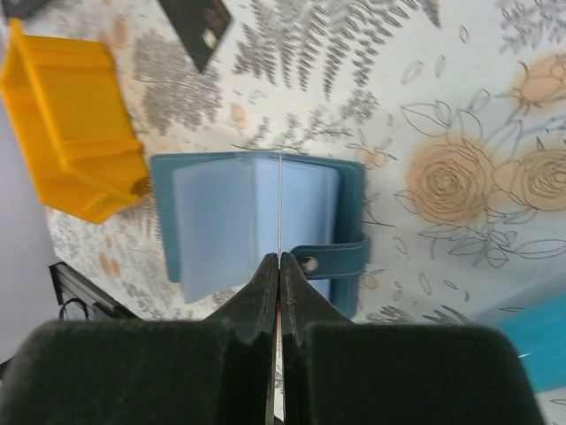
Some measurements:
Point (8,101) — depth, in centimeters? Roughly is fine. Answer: The depth is 37cm.
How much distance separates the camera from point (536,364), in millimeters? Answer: Close to 141mm.
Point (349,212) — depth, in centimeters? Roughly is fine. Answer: Depth: 20cm.
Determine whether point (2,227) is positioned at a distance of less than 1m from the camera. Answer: Yes
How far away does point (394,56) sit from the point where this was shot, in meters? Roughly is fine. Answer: 0.17m from the camera.
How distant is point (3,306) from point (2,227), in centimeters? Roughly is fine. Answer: That's roughly 16cm.
